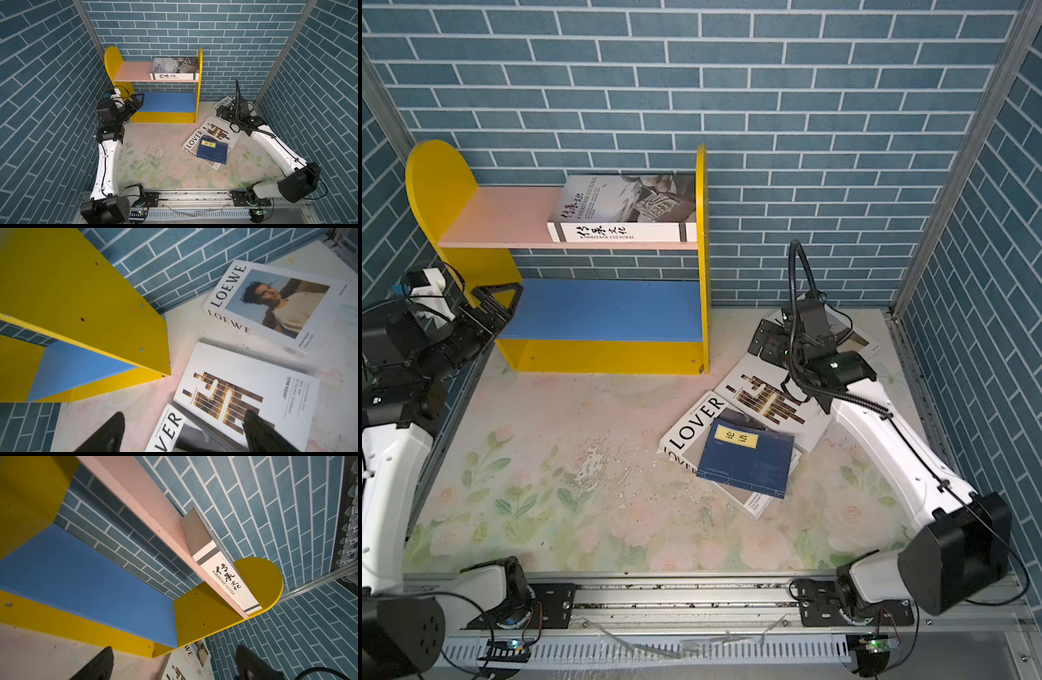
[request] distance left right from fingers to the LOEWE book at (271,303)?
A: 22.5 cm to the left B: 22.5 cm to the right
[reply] B
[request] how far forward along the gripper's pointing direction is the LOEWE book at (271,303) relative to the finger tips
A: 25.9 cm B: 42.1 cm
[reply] A
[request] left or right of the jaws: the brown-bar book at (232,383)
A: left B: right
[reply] B
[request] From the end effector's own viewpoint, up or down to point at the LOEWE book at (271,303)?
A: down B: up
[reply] B
